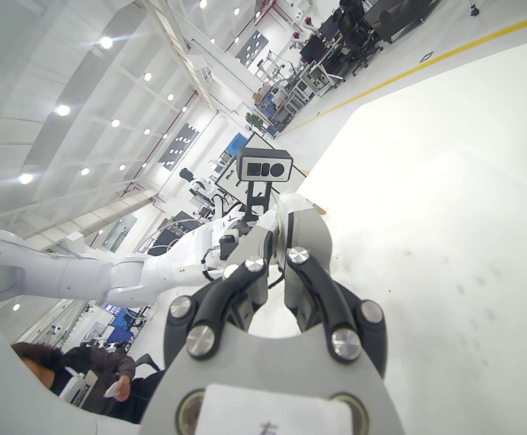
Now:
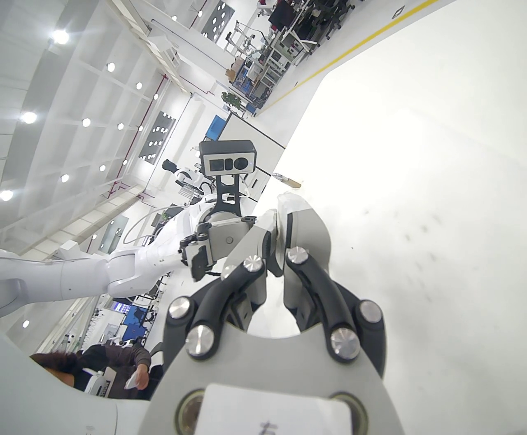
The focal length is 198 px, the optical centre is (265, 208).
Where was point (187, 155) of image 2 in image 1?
[203, 167]
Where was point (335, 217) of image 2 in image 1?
[365, 252]
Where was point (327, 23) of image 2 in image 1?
[355, 61]
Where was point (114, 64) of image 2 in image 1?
[151, 74]
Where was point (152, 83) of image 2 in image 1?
[183, 97]
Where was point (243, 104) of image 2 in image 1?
[265, 126]
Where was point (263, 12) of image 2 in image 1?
[295, 45]
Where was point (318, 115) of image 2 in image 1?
[348, 145]
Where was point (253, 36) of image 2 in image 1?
[282, 66]
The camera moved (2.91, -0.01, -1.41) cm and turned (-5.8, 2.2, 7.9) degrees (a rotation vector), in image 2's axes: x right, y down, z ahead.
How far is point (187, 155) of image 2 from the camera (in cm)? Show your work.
Match in image 1: (203, 167)
Lens distortion: small
With the camera's turn undone = (203, 167) rotated by (5.8, -2.2, -7.9) degrees = (186, 155)
Parallax in x = 186 - 187 = -1 px, too small to triangulate
Depth by eye ~ 592.4 cm
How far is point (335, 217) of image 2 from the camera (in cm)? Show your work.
Match in image 1: (365, 252)
Lens distortion: small
With the camera's turn undone = (365, 252) rotated by (5.8, -2.2, -7.9) degrees = (358, 218)
Parallax in x = 358 - 335 = 23 px
Pixels from centre = 358 - 265 = 93 px
Depth = (focal length * move right - pixels from centre * move ahead) / parallax = (198 * 2.91 - 93 * (-1.41)) / 23 = (576.18 - (-131.13)) / 23 = 707.31 / 23 = 30.8 cm
